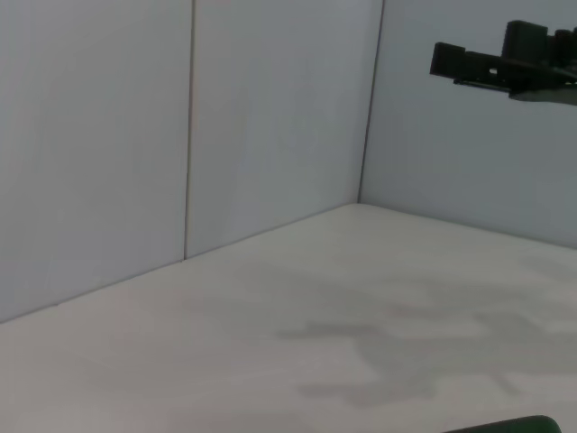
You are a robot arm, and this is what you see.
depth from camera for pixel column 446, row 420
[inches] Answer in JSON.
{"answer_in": 12.5}
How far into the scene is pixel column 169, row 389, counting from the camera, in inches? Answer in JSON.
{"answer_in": 12.8}
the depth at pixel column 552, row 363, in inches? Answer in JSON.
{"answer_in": 15.5}
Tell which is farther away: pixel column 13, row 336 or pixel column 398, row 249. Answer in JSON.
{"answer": "pixel column 398, row 249"}
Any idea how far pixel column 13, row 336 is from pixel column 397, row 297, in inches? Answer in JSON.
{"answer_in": 11.9}
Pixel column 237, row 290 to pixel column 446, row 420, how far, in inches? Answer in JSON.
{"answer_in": 8.3}
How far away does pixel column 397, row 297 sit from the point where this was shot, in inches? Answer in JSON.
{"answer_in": 19.1}
